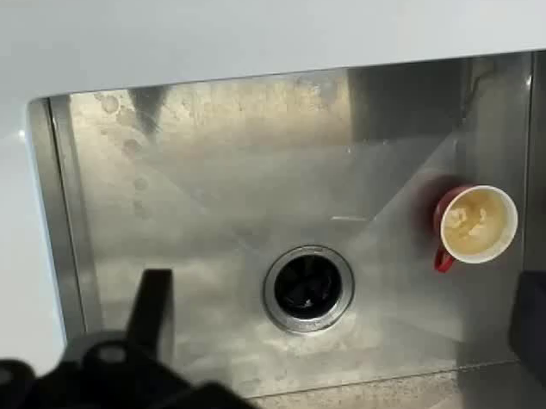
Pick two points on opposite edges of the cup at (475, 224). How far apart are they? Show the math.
Real size: about 8.8 cm
Edge pixels: (474, 184), (477, 263)
Apparent size = sqrt((477 - 474)^2 + (263 - 184)^2) = 79 px
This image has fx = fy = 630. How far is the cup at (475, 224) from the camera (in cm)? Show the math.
Depth = focal length * real size / apparent size = 630 * 8.8 / 79 = 70.2 cm
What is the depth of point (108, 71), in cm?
54.5
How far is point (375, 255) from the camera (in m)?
0.723
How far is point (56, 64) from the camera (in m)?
0.538
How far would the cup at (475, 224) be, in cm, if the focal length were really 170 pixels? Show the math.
Depth = focal length * real size / apparent size = 170 * 8.8 / 79 = 18.9 cm
